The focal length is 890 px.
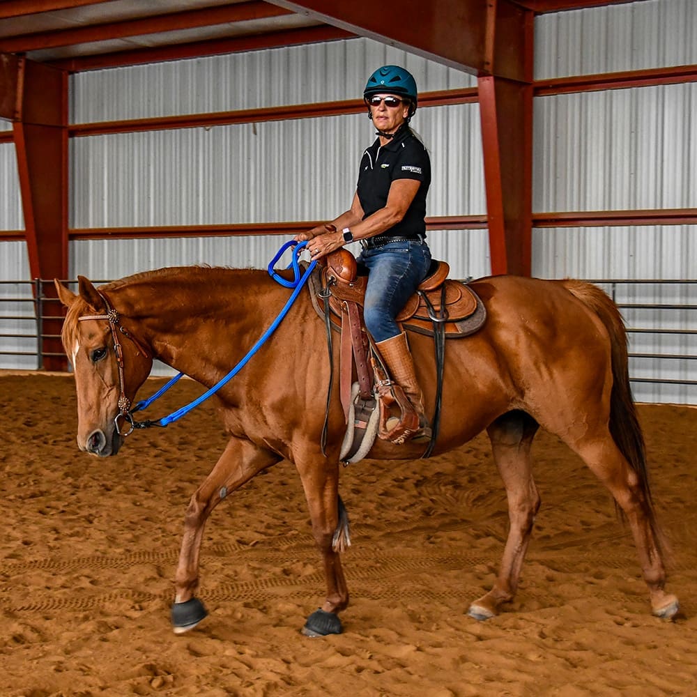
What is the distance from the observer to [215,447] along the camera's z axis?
331 inches

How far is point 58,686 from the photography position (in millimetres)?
3350

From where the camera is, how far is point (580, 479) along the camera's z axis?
23.2ft

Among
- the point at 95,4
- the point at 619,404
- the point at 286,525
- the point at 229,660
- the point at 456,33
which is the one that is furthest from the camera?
the point at 95,4

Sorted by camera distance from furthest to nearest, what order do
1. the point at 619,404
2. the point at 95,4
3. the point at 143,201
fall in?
the point at 143,201, the point at 95,4, the point at 619,404

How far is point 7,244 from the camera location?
15.6 meters

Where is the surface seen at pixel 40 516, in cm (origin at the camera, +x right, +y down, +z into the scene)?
(-211, 115, 610)

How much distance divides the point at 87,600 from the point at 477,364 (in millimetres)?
2252

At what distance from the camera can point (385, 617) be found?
4156 mm

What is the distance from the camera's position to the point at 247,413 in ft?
13.1

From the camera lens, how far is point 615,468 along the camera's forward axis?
431 cm

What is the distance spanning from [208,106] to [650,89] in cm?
661

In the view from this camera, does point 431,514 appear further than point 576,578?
Yes

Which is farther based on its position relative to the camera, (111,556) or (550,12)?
(550,12)

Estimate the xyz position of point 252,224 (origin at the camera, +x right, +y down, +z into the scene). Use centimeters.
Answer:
(-146, -188, 1353)

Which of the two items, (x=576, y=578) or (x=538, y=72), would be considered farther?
(x=538, y=72)

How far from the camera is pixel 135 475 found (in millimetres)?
7305

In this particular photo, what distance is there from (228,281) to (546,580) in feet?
7.63

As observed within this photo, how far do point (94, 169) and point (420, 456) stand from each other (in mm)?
12057

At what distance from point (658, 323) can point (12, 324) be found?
34.8 feet

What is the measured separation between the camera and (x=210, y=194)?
1393cm

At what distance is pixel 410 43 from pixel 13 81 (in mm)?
7882

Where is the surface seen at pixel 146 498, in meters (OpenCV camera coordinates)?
(-1.51, 1.12, 6.63)
